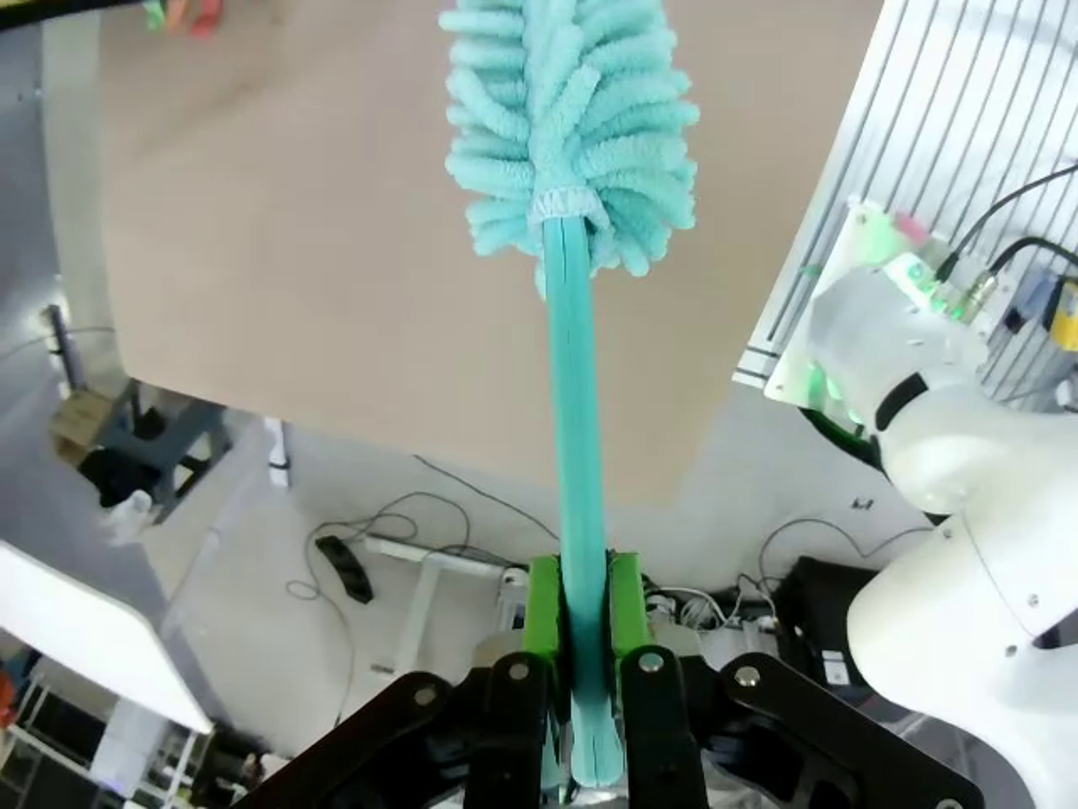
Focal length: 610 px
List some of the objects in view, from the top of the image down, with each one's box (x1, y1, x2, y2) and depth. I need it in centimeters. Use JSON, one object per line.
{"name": "red object", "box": [893, 212, 931, 248], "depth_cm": 51.3}
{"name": "cardboard box", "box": [49, 389, 115, 467], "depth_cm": 170.4}
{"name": "white panel", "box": [0, 541, 212, 733], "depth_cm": 102.8}
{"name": "black box", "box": [775, 556, 908, 721], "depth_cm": 172.1}
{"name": "white panel", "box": [91, 699, 168, 799], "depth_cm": 347.7}

